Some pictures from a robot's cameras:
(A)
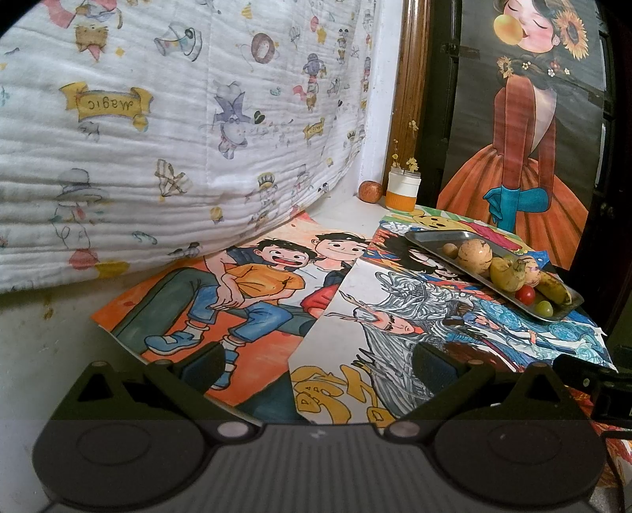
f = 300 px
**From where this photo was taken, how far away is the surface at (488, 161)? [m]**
0.82 m

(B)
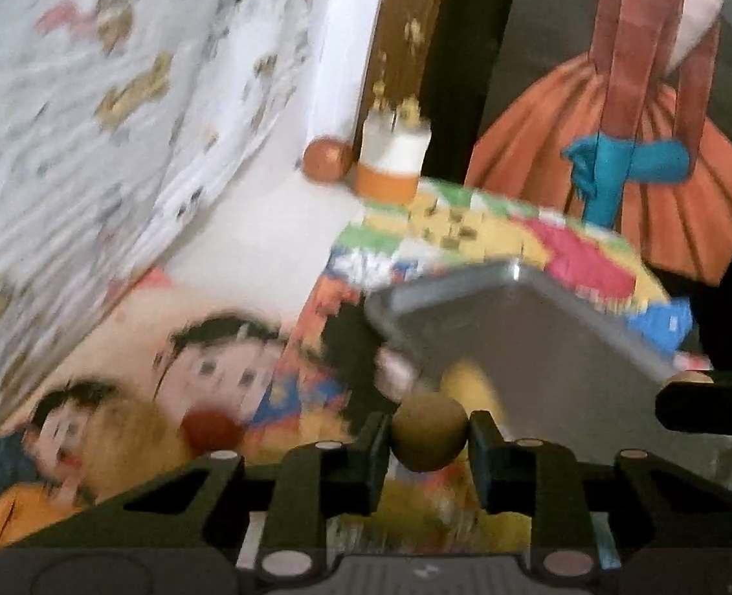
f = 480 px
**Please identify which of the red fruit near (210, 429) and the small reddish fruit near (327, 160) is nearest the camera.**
the red fruit

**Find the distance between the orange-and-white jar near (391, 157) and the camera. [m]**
0.55 m

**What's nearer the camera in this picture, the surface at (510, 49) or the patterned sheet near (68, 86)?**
the patterned sheet near (68, 86)

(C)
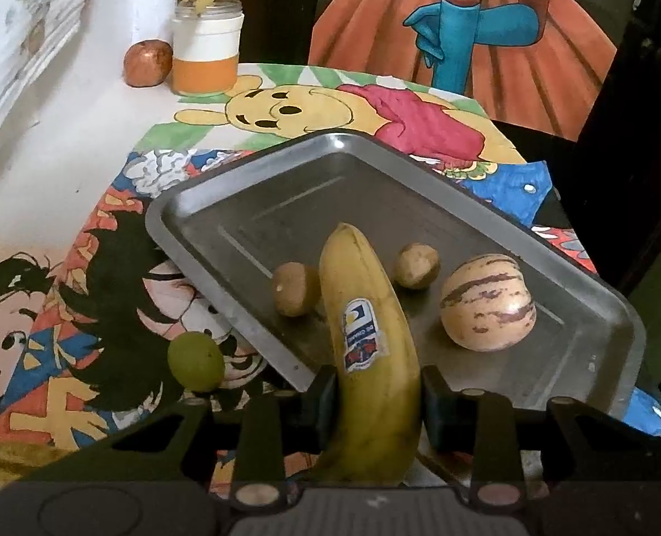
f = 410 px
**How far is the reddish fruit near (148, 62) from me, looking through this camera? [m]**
0.42 m

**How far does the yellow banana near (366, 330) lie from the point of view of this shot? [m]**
0.14 m

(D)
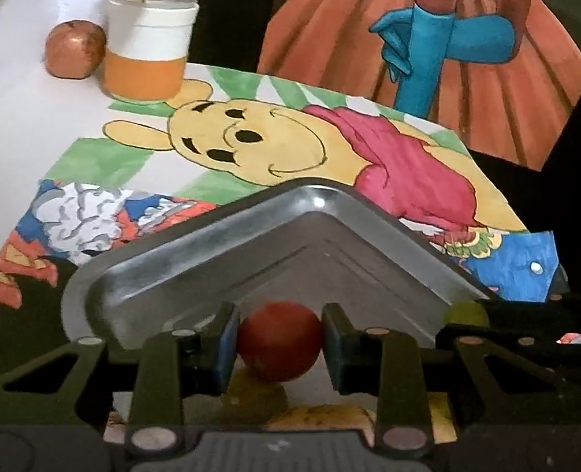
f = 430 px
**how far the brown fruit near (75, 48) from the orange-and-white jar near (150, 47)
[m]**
0.09 m

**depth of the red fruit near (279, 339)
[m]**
0.15 m

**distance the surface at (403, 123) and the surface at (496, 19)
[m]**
0.34 m

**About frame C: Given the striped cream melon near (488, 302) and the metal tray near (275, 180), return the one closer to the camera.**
the striped cream melon

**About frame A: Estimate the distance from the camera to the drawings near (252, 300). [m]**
0.25 m

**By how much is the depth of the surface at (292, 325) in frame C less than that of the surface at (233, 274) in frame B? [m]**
0.18 m

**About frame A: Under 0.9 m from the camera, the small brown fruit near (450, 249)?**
yes

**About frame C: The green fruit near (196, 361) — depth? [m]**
0.17 m

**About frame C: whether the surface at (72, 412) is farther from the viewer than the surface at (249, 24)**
no

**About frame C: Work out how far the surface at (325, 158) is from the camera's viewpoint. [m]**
0.34 m

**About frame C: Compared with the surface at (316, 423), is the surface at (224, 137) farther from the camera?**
yes

